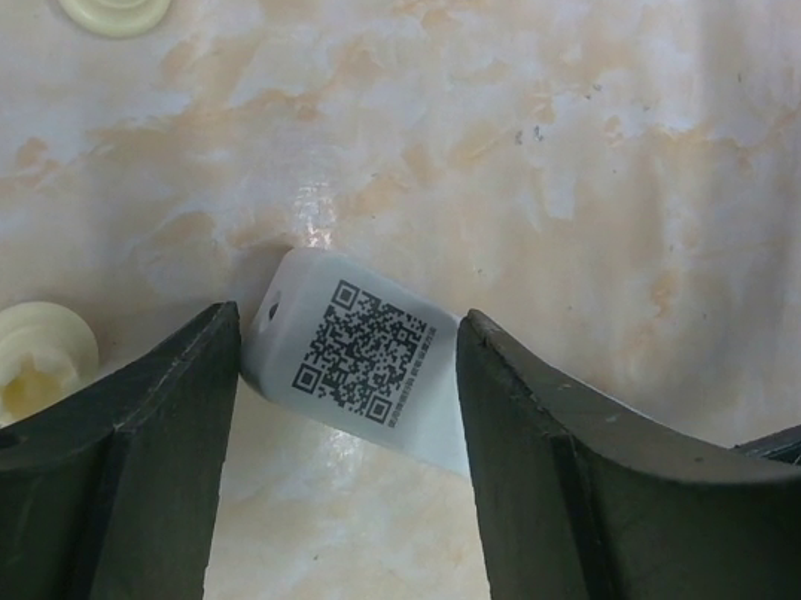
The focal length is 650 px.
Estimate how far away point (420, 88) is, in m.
0.173
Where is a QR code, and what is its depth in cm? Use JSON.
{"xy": [371, 343], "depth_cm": 14.5}
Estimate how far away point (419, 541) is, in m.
0.178
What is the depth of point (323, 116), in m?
0.162
